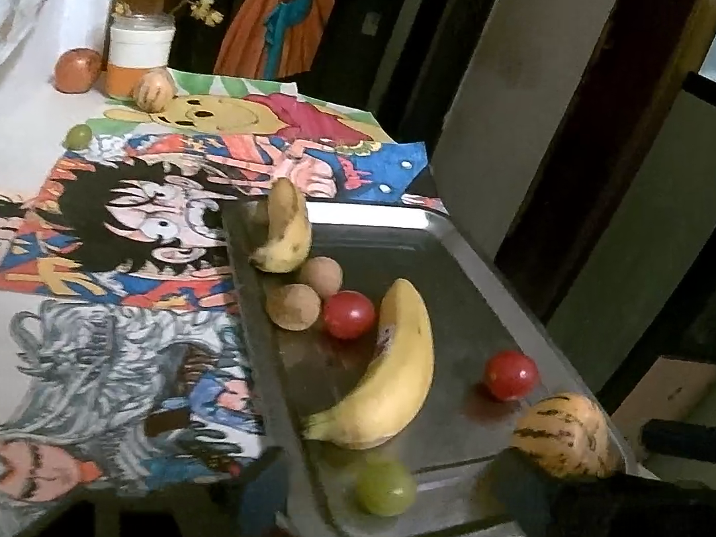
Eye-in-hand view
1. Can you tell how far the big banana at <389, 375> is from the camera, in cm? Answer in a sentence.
The camera is separated from the big banana at <389, 375> by 23.1 cm.
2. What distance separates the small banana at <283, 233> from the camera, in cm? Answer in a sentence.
The small banana at <283, 233> sits 30.8 cm from the camera.
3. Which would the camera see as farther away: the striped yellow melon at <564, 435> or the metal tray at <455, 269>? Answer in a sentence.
Depth comparison of the striped yellow melon at <564, 435> and the metal tray at <455, 269>: the farther is the metal tray.
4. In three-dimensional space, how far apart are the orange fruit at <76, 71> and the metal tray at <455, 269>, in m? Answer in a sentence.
The estimated distance from the metal tray at <455, 269> to the orange fruit at <76, 71> is 0.516 m.
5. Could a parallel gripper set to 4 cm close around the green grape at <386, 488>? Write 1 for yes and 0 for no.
1
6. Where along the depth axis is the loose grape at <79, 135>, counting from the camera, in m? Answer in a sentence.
Relative to the camera, the loose grape at <79, 135> sits at a depth of 0.352 m.
